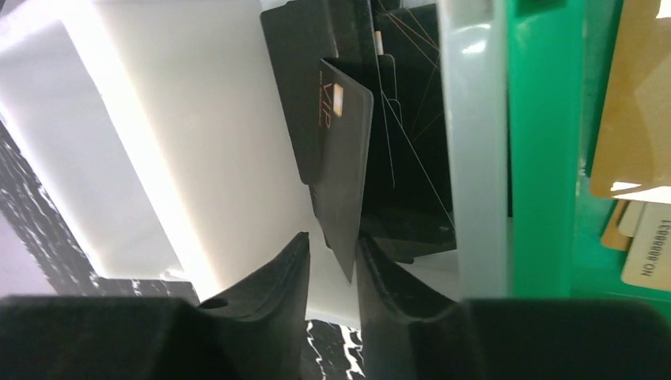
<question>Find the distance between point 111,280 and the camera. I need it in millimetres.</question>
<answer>approximately 476 mm</answer>
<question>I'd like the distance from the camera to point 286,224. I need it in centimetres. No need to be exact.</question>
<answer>approximately 18 cm</answer>
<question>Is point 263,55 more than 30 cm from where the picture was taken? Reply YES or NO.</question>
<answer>NO</answer>
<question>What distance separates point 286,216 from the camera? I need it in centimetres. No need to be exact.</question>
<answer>approximately 18 cm</answer>
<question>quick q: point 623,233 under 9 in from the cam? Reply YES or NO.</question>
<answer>YES</answer>
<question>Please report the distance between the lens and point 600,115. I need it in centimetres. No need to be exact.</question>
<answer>approximately 11 cm</answer>
